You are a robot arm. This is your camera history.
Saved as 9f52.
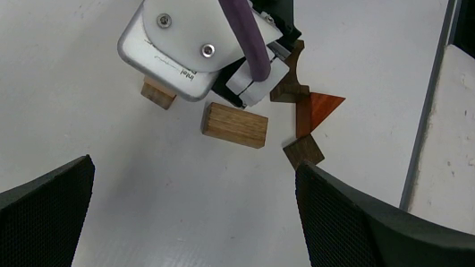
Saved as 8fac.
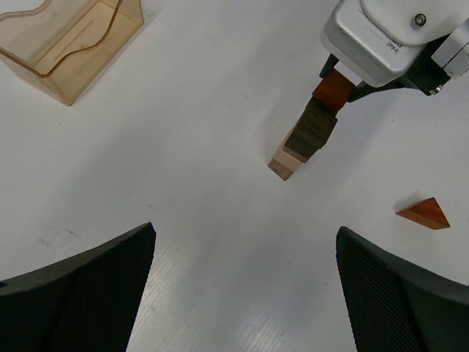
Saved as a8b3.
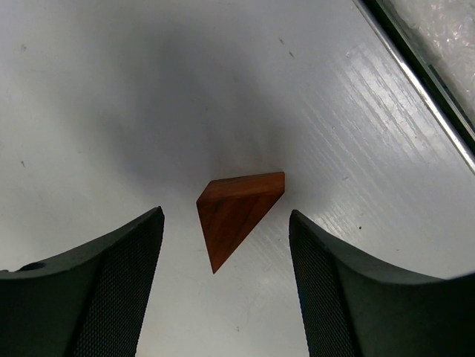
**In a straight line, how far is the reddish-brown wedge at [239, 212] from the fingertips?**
about 1.6 centimeters

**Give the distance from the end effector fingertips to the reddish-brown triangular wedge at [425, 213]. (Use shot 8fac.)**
about 32.1 centimeters

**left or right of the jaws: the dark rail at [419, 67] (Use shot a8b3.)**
right

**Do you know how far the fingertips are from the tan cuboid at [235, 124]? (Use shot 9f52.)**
about 18.6 centimeters

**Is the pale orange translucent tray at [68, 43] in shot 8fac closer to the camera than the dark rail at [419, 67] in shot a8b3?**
no

